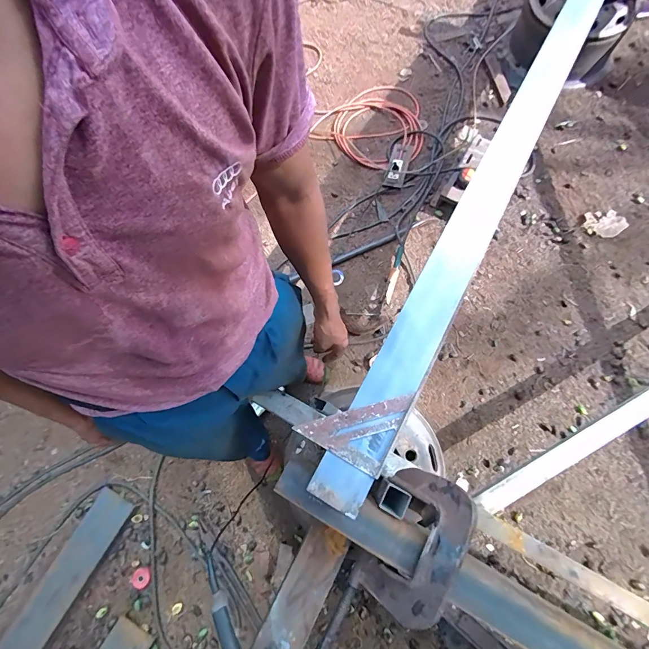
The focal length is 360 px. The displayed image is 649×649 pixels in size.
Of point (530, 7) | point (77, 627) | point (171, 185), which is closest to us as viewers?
point (171, 185)

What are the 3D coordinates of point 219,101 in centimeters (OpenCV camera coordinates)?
(-6.6, -14.0, 22.5)

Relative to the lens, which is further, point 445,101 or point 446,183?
point 445,101

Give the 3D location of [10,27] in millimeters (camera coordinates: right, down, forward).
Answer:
(-125, -118, 142)

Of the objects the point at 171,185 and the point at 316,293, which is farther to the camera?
the point at 316,293

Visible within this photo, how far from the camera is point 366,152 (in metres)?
1.74

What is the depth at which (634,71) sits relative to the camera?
1.90 metres

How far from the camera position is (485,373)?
139.7cm

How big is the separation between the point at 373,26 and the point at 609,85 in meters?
1.30

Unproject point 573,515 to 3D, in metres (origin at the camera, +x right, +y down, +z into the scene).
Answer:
(0.857, 0.657, 1.229)

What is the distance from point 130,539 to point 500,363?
1505 millimetres

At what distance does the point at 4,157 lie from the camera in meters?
0.16

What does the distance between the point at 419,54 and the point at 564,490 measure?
2.20 m

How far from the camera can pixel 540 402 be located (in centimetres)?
135.4

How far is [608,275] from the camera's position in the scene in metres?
1.50

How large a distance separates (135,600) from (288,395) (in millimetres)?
970

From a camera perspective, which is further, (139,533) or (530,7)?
(530,7)

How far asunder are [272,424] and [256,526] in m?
0.34

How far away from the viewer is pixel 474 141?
5.617ft

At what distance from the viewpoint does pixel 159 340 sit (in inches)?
12.47

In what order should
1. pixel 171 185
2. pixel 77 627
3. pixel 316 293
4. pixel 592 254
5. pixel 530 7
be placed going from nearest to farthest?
pixel 171 185 < pixel 316 293 < pixel 77 627 < pixel 592 254 < pixel 530 7

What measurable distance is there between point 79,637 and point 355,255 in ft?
5.56

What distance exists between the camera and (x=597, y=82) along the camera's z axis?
72.71 inches
